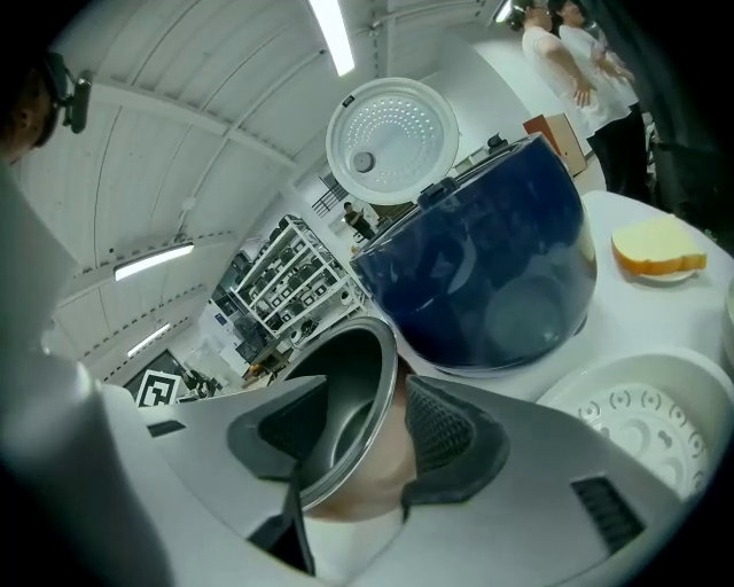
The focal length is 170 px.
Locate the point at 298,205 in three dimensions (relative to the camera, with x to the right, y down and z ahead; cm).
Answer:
(-117.2, -153.8, 285.9)

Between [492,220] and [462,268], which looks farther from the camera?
[462,268]

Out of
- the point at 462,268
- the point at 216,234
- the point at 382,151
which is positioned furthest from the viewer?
the point at 216,234

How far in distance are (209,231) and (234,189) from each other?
94.7 centimetres

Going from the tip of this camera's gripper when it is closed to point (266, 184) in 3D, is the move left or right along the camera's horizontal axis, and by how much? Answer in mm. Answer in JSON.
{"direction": "left", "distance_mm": 1772}

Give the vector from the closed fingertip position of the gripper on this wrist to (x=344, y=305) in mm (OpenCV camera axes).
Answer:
(-333, 217, 2986)

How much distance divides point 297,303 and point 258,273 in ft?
3.43

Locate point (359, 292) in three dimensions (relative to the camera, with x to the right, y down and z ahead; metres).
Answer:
(-0.072, 0.043, 3.111)

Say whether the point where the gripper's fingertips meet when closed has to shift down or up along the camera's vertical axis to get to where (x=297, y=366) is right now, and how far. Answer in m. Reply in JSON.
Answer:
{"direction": "down", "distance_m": 0.063}

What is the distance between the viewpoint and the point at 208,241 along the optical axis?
2.49 m

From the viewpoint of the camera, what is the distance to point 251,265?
3.02m

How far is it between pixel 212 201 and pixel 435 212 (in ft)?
10.58

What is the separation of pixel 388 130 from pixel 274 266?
3.31m

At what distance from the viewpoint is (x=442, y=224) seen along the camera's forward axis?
9.7 centimetres

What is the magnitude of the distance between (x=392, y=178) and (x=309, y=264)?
2.75m

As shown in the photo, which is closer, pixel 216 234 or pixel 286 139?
pixel 286 139

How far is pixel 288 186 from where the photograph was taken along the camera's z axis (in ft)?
8.97

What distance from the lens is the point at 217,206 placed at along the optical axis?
83.72 inches

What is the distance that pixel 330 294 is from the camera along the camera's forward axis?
9.257 ft

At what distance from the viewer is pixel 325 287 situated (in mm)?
2979

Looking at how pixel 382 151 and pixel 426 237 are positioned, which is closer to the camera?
pixel 426 237

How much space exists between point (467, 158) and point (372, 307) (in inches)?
142.65

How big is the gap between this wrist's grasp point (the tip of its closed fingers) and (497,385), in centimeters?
18.8

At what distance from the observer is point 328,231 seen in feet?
9.73

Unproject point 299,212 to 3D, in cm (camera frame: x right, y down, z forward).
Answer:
(-115.5, -141.7, 289.9)

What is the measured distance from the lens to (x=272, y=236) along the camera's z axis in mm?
2771

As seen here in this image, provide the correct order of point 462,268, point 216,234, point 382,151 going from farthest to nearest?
point 216,234 → point 382,151 → point 462,268
